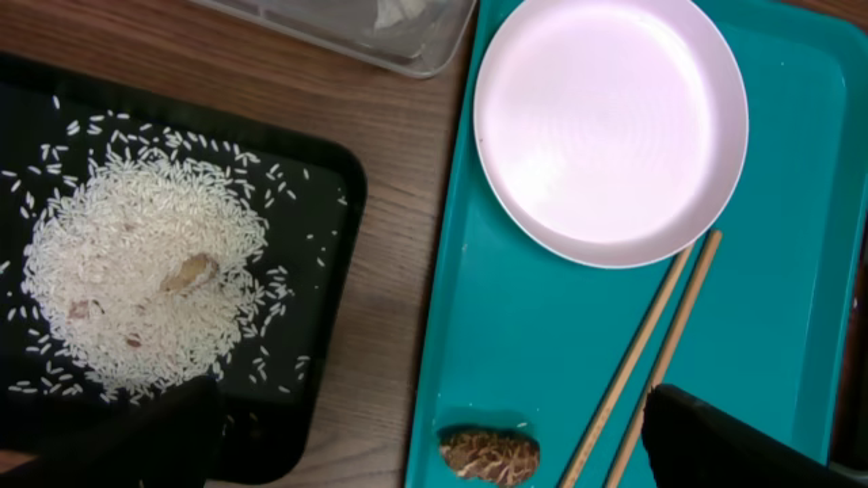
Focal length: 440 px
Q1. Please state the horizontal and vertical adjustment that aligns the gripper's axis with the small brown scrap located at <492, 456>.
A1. The sideways and vertical offset from the gripper's axis to the small brown scrap located at <492, 456> is 1.4in to the right and 6.2in down.

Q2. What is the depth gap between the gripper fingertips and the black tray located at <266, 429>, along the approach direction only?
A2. Estimated 4.6in.

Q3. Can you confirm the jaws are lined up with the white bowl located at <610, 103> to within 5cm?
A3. no

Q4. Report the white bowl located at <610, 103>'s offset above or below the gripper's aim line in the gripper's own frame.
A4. The up/down move of the end effector in its own frame that lines it up with the white bowl located at <610, 103> is 1.1in up.

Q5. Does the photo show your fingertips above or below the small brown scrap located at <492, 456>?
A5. In the photo, the fingertips are above the small brown scrap located at <492, 456>.

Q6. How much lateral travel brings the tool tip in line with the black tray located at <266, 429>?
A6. Roughly 4.0in to the left.

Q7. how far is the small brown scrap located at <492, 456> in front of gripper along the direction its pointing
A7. About 4.3in, forward only.

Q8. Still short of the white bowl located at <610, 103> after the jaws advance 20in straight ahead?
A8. no

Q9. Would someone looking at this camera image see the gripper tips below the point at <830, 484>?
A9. No.

